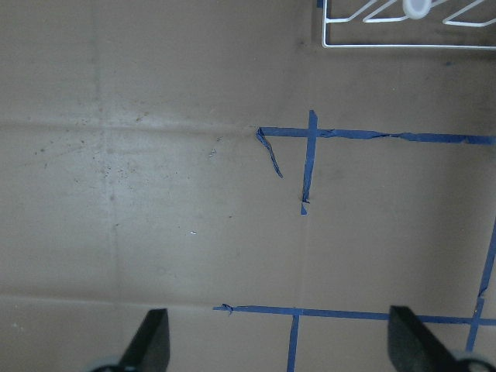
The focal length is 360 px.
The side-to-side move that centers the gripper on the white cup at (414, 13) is 9.6cm to the right.
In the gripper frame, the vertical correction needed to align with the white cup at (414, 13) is 16.2cm up.
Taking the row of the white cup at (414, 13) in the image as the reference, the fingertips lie below it.
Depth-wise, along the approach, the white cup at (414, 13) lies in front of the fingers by 9.5cm.
